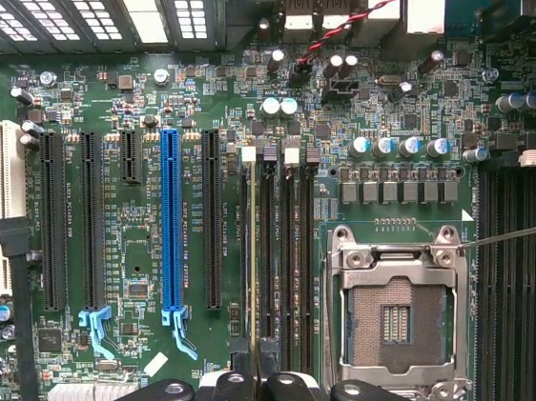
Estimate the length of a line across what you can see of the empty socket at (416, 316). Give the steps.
Physical size: about 6.9 cm
Edge pixels: (340, 316), (466, 317)
Size in the image = sqrt((466 - 340)^2 + (317 - 316)^2) = 126 px
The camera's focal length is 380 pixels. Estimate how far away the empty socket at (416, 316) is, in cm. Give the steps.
Distance from the camera = focal length * physical size / size in the image = 380 * 6.9 / 126 = 20.8 cm
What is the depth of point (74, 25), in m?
0.170
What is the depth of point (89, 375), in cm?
20.2
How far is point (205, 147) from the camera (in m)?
0.192
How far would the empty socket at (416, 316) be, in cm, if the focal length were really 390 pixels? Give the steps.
Distance from the camera = focal length * physical size / size in the image = 390 * 6.9 / 126 = 21.4 cm
